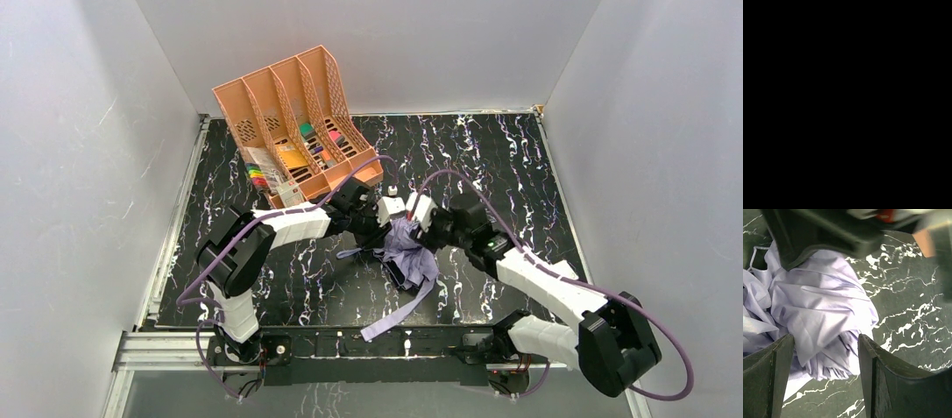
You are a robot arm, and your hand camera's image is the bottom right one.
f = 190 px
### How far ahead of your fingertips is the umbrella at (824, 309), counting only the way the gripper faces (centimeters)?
1.7 cm

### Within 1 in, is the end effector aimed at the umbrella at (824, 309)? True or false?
True

